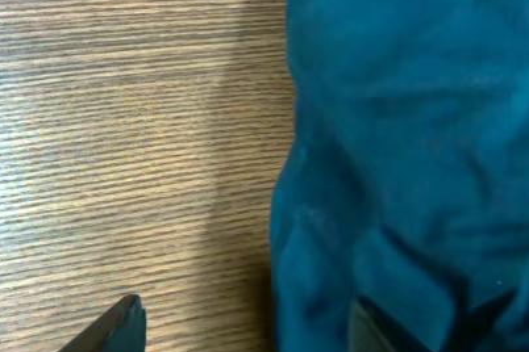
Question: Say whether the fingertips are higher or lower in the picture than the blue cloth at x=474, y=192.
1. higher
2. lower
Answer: 2

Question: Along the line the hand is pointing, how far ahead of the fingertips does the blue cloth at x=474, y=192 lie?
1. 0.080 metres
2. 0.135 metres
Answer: 1

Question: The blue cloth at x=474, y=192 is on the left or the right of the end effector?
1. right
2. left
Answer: 1

